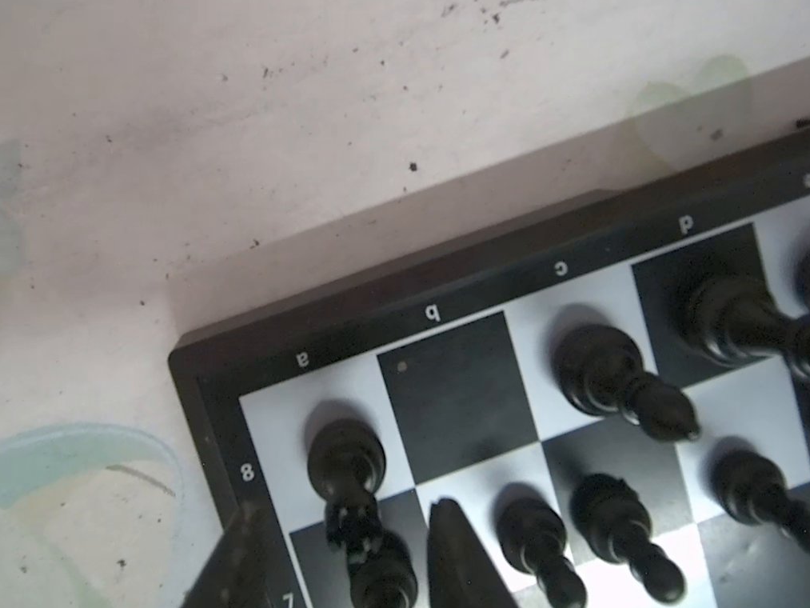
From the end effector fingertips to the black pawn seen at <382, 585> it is 42 millimeters.
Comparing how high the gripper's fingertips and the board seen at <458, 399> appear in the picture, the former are lower.
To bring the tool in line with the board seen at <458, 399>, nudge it right.
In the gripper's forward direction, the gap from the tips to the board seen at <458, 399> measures 36 millimeters.
